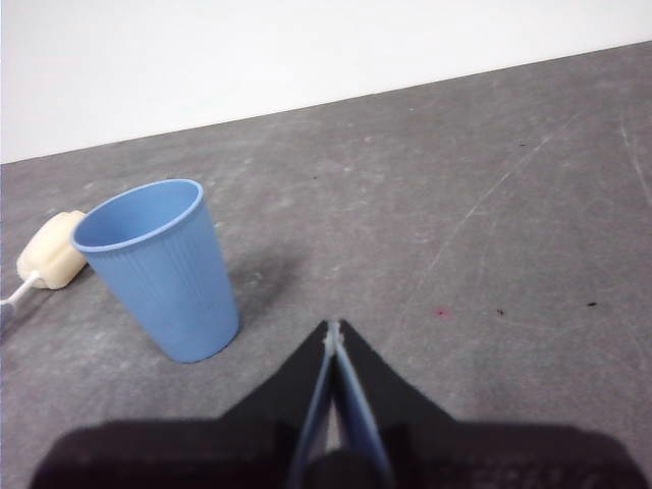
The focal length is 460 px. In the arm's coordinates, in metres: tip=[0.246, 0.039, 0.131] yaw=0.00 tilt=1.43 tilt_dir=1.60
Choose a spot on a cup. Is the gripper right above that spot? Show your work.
Cup: at (161, 267)
Spot straight below the gripper: below the image
Error right in the image: about -0.107 m
Error up in the image: about 0.119 m
Image right, in the arm's axes = (cos(yaw), sin(yaw)) = (cos(0.00), sin(0.00)) = (1.000, 0.000)
Image up, in the arm's axes = (-sin(yaw), cos(yaw)) = (0.000, 1.000)
Move = error right * image right + error up * image up = -0.107 * (1.000, 0.000) + 0.119 * (0.000, 1.000) = (-0.107, 0.119) m
Goal = tip + move = (0.246, 0.039) + (-0.107, 0.119) = (0.139, 0.158) m
Length of the move = sqrt((-0.107)^2 + 0.119^2) = 0.160 m
Lined up (within 0.02 m)? 0.160 >= 0.02, so no
